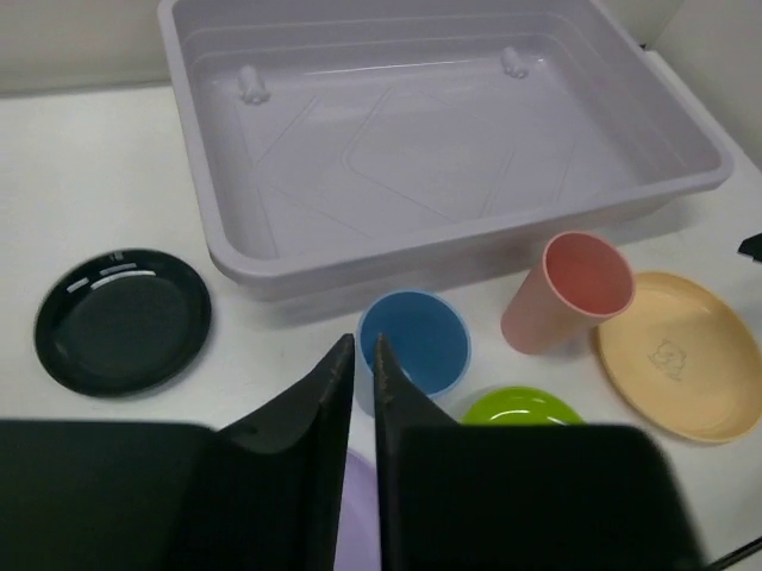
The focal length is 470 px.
**Answer with one object name: which is closer to the gripper's fingertips, the blue cup seen at x=426, y=333 or the green plate seen at x=514, y=405?**
the blue cup

**With respect to the green plate seen at x=514, y=405, is the black plate seen at x=123, y=321 on the right or the left as seen in the photo?**
left

